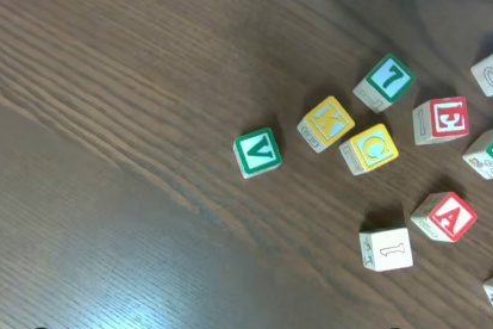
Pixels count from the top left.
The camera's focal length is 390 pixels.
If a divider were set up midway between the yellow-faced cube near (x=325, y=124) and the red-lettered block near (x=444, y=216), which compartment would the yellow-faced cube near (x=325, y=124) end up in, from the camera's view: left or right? left
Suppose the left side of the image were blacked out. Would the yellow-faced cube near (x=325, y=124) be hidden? no
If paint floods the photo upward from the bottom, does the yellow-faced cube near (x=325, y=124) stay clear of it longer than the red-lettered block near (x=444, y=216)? yes
